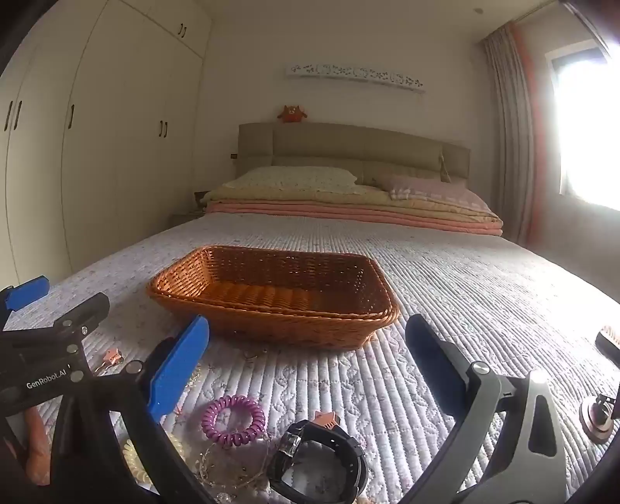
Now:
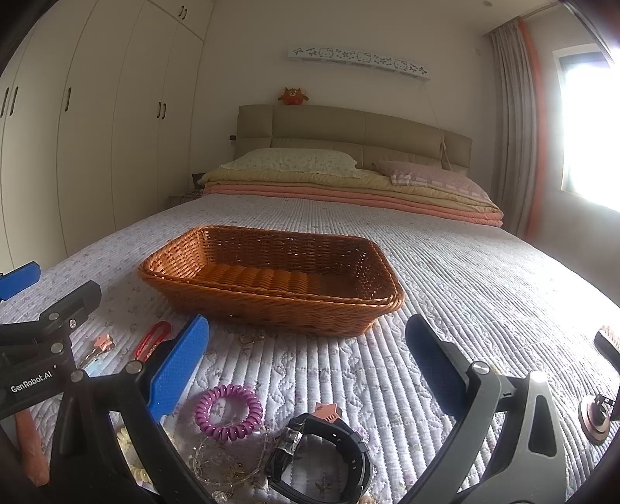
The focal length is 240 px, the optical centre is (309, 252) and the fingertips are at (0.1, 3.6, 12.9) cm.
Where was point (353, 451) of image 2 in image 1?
[350, 456]
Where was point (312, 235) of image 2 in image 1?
[312, 254]
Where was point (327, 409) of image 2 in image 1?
[326, 417]
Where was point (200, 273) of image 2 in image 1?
[205, 292]
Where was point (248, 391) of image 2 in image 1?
[252, 401]
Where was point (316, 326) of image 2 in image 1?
[316, 340]
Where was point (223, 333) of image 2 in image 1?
[229, 349]
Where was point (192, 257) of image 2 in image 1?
[197, 276]
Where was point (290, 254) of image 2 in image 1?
[291, 273]
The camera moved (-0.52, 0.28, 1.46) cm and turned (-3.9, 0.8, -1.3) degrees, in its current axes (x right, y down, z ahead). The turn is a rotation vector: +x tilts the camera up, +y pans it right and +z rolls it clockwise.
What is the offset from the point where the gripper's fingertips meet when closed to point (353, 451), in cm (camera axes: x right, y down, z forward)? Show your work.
In image 1: (350, 456)
Lens distortion: too large to triangulate
Estimated depth ≈ 10.9 cm
Right of the camera ≈ 2.8 cm
Down from the camera ≈ 12.6 cm
From the fingertips = (right, down, depth) - fingertips = (2.8, 12.6, 10.9) - (0.1, 3.6, 12.9) = (2.7, 9.0, -2.0) cm
Would the fingertips close on that exact spot? no
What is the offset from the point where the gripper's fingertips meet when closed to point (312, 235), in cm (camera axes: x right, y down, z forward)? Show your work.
In image 1: (312, 254)
Lens distortion: small
With the camera's turn undone = (312, 254) rotated by (3.9, -0.8, 1.3) degrees = (309, 238)
Parallax in x = 309 - 312 = -3 px, too small to triangulate
Estimated depth ≈ 36.2 cm
Right of the camera = (x - centre x) × depth / focal length = (312 - 309) × 36.2 / 240 = 0.5 cm
Down from the camera = (y - centre y) × depth / focal length = (235 - 252) × 36.2 / 240 = -2.6 cm
From the fingertips = (right, down, depth) - fingertips = (0.5, -2.6, 36.2) - (0.1, 3.6, 12.9) = (0.4, -6.2, 23.3) cm
Would the fingertips close on that exact spot? no
